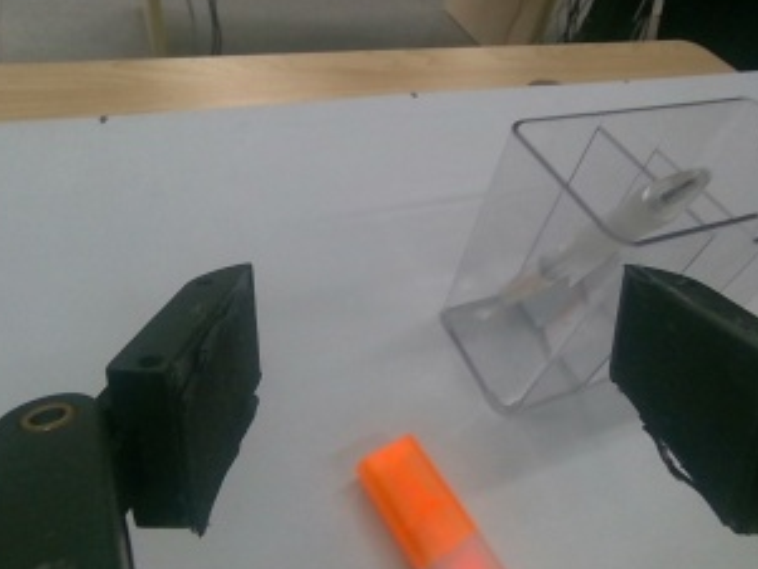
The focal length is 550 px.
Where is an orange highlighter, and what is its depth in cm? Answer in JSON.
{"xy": [452, 560], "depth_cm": 17.0}
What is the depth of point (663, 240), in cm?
15.4
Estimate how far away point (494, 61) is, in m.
0.488
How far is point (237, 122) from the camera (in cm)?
32.8
